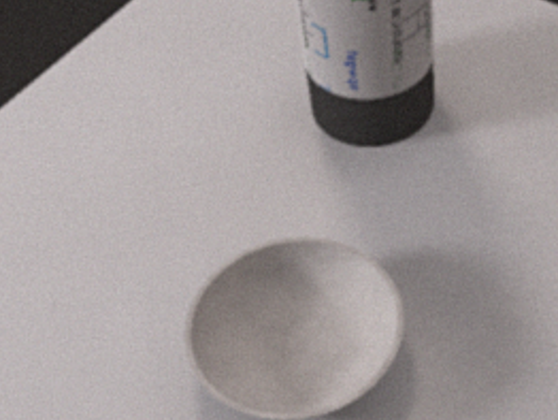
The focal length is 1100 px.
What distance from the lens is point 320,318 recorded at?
576 millimetres

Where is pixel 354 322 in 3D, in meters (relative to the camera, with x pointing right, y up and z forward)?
(0.039, -0.059, 0.570)

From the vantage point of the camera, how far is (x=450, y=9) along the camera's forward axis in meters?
0.726

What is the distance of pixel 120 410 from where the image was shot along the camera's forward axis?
0.561m

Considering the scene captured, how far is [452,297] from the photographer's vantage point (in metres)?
0.579

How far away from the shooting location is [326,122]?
2.156 ft

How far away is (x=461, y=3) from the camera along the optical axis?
0.729m

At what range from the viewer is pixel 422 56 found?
24.41 inches

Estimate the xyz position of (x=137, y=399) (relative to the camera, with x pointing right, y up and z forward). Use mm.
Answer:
(-71, -96, 563)

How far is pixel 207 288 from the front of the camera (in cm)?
57.1

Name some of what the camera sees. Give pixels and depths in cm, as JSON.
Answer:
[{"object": "bowl", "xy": [294, 329], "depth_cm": 57.4}]
